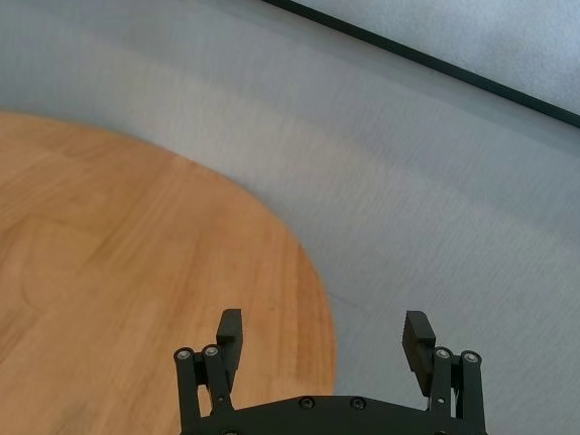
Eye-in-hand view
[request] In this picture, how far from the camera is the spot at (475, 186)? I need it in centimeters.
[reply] Around 50.1 cm.
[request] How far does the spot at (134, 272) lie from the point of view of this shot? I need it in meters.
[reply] Around 0.361 m.
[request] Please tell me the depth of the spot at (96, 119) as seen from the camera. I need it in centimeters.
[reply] Around 61.7 cm.
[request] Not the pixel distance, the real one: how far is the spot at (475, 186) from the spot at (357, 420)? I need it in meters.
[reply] Around 0.463 m.
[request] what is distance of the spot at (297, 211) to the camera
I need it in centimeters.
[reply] Around 58.4 cm.
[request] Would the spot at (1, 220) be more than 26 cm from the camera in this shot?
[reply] Yep.
